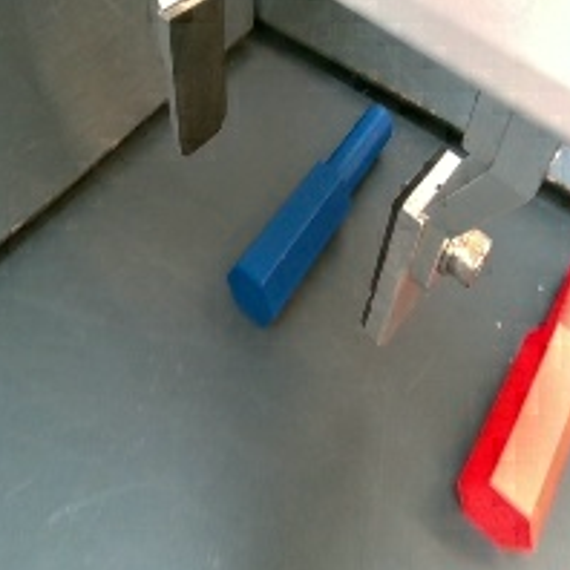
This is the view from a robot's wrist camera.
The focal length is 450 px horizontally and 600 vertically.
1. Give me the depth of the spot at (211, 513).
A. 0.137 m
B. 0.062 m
A
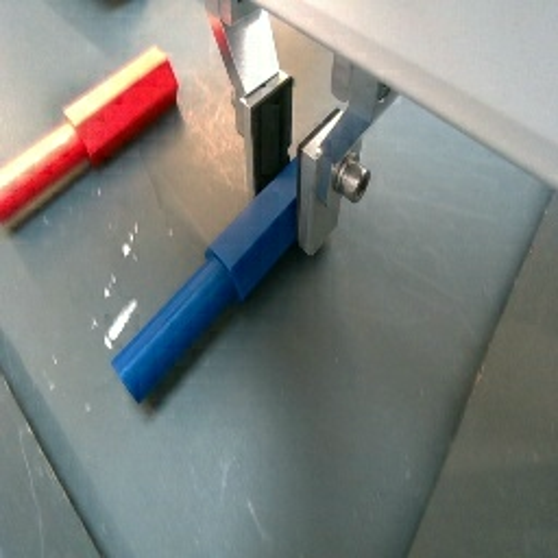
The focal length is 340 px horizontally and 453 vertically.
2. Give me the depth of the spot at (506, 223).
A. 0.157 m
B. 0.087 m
A
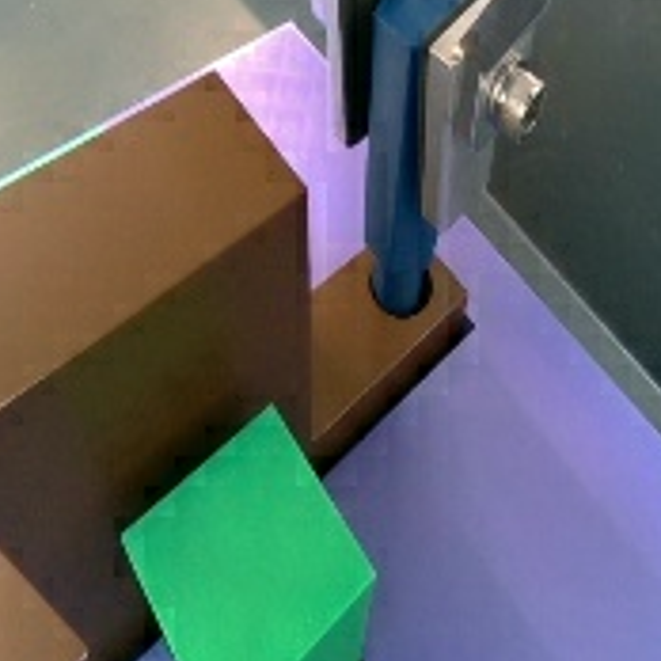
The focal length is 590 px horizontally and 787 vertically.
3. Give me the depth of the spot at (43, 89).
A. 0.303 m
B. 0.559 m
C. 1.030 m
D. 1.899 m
A
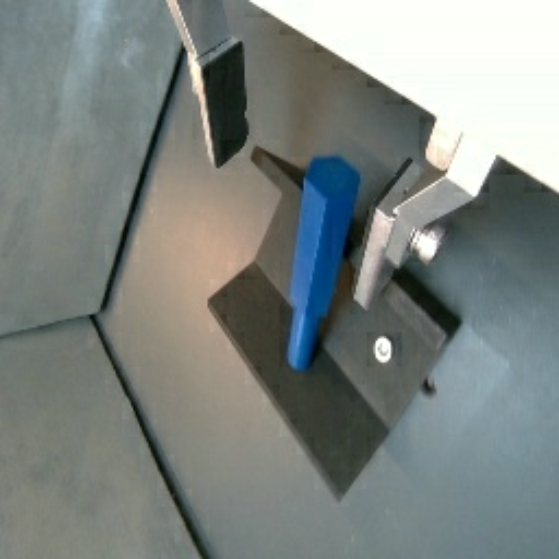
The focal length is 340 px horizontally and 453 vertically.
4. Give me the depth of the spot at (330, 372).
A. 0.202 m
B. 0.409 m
A
